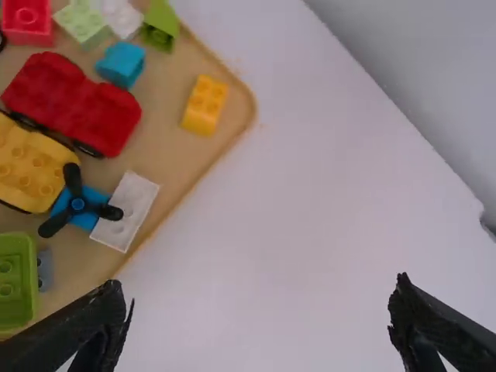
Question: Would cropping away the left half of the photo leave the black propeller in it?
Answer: no

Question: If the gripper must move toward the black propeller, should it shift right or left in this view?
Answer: left

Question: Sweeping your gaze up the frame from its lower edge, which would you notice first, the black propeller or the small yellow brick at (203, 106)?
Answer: the black propeller

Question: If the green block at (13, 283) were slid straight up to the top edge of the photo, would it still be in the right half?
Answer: no

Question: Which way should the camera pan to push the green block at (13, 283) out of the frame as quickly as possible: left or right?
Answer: right

